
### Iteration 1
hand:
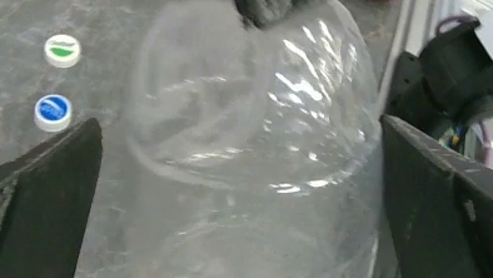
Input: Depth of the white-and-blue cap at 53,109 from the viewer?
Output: That's 42.6 cm.

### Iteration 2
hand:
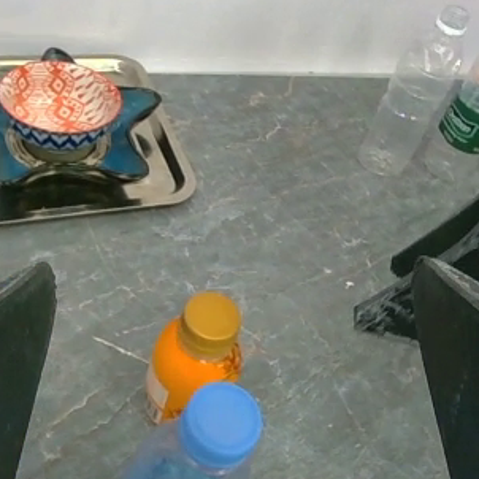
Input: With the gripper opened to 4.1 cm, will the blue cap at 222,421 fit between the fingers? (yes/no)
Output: Yes.
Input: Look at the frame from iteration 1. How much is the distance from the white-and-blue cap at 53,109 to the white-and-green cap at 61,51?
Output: I'd say 6.5 cm.
